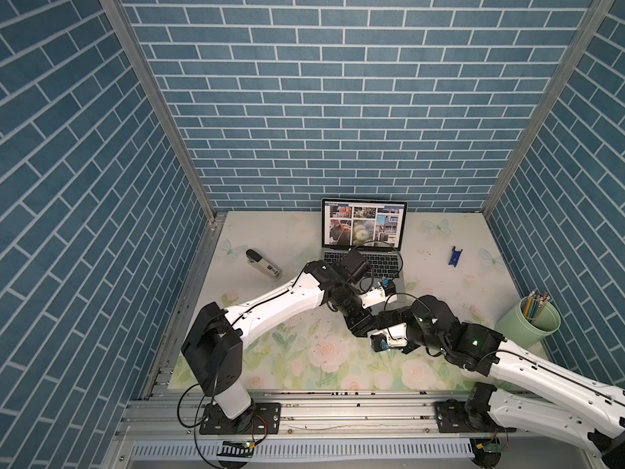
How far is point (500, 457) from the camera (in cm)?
70.5
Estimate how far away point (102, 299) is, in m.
0.69
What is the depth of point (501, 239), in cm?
116.7
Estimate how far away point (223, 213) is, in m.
1.25
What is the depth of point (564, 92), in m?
0.85
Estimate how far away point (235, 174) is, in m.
1.11
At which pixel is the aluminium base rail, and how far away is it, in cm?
(306, 415), 77.0 cm
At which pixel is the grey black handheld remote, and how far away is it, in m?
(254, 258), 1.020 m
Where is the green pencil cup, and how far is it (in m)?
(515, 327), 0.780 m
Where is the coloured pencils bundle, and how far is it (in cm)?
(536, 302), 78.2 cm
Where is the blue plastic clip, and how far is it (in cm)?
(456, 254), 108.1 cm
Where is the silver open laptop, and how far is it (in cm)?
(375, 228), 104.9 cm
